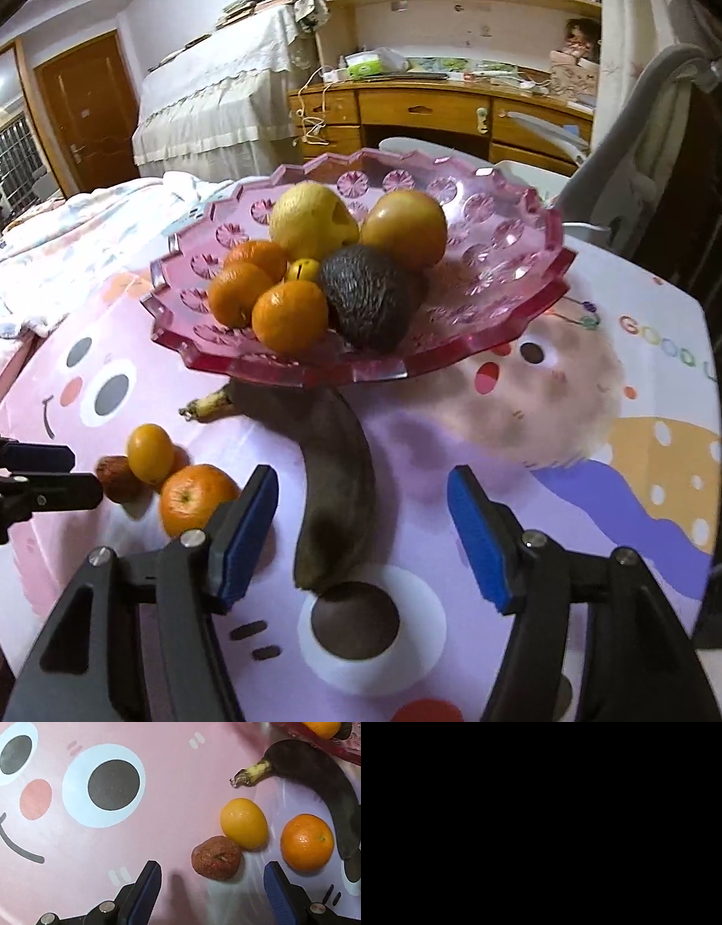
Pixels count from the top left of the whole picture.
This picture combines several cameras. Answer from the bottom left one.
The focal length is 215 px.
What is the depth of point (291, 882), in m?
0.167
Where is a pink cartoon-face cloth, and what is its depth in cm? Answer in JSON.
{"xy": [100, 771], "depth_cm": 15.0}
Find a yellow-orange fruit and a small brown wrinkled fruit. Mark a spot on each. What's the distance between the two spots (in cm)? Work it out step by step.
Yellow-orange fruit: at (243, 823), depth ≈ 14.1 cm
Small brown wrinkled fruit: at (216, 858), depth ≈ 13.0 cm
Gap in the image plane ≈ 2.8 cm
Depth gap = 14.1 − 13.0 = 1.1 cm
Distance = √(gap in the image plane² + depth gap²) = √(2.8² + 1.1²) = 3.0 cm
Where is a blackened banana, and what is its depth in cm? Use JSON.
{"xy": [326, 784], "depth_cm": 17.9}
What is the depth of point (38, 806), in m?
0.129
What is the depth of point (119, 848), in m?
0.140
